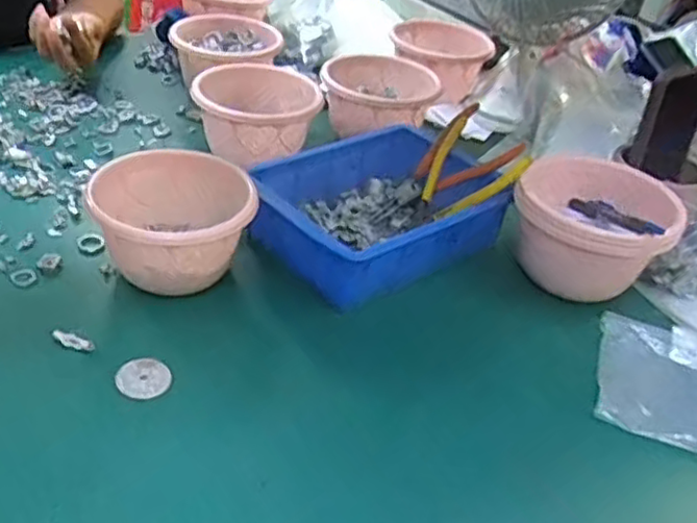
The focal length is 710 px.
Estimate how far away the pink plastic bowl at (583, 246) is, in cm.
70.0
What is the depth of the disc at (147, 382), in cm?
56.6
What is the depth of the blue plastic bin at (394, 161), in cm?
73.3
